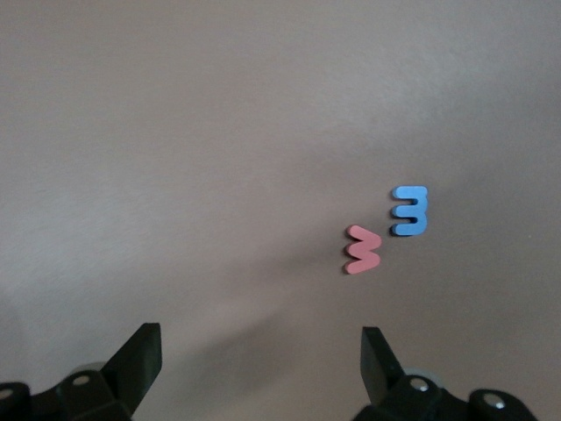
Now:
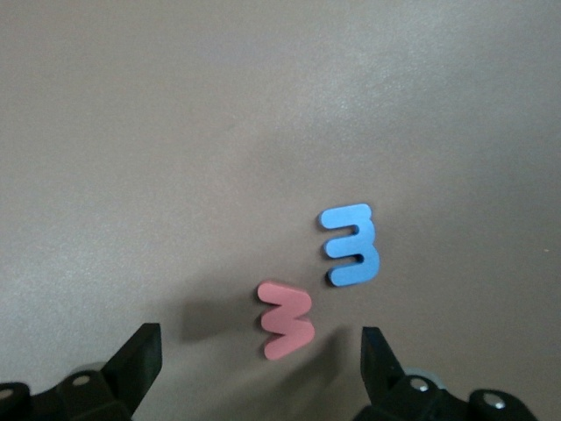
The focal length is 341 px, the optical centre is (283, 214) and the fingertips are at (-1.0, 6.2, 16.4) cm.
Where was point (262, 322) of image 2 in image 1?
[349, 249]
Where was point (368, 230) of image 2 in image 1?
[423, 203]
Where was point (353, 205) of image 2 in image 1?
[416, 186]
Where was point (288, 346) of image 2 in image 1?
[364, 266]
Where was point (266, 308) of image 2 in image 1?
[352, 242]
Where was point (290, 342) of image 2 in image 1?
[365, 264]
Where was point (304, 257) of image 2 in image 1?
[379, 214]
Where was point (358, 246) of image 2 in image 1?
[415, 212]
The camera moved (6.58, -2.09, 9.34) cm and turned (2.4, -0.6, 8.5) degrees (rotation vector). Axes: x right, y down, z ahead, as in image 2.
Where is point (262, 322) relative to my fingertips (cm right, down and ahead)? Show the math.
Match in image 1: (349, 249)
Lens distortion: small
With the camera's turn undone = (349, 249) rotated by (-2.4, 0.6, -8.5) degrees = (359, 253)
Disparity in x = 359 - 262 = 97 px
Pixels from centre = 359 - 283 = 76 px
Depth = (focal length * move right - pixels from centre * move ahead) / disparity = (341 * 6.58 - 76 * 9.34) / 97 = (2243.78 - 709.84) / 97 = 1533.94 / 97 = 15.8 cm
Right of the camera = (x - centre x) * depth / focal length = (262 - 283) * 15.8 / 341 = -1.0 cm
Down from the camera = (y - centre y) * depth / focal length = (322 - 214) * 15.8 / 341 = 5.0 cm
From the fingertips = (right, down, depth) - fingertips = (-1.0, 5.0, 15.8) - (-1.0, 6.2, 16.4) = (0.0, -1.2, -0.6) cm
Between the fingers? maybe
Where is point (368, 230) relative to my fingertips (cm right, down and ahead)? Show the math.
Match in image 1: (423, 203)
Lens distortion: small
With the camera's turn undone = (423, 203) rotated by (-2.4, 0.6, -8.5) degrees = (425, 196)
Disparity in x = 425 - 368 = 57 px
Pixels from centre = 425 - 283 = 142 px
Depth = (focal length * move right - pixels from centre * move ahead) / disparity = (341 * 6.58 - 142 * 9.34) / 57 = (2243.78 - 1326.28) / 57 = 917.5 / 57 = 16.1 cm
Right of the camera = (x - centre x) * depth / focal length = (368 - 283) * 16.1 / 341 = 4.0 cm
Down from the camera = (y - centre y) * depth / focal length = (230 - 214) * 16.1 / 341 = 0.8 cm
From the fingertips = (right, down, depth) - fingertips = (4.0, 0.8, 16.1) - (-1.0, 6.2, 16.4) = (5.0, -5.4, -0.3) cm
Between the fingers? no
